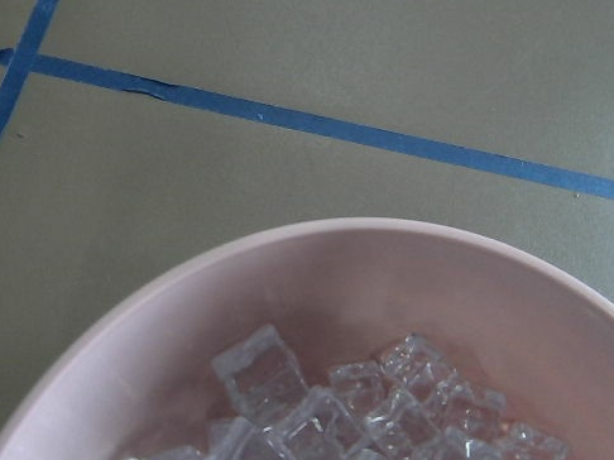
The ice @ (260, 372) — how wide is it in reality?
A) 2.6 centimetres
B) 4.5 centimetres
A
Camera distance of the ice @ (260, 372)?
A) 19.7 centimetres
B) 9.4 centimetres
A
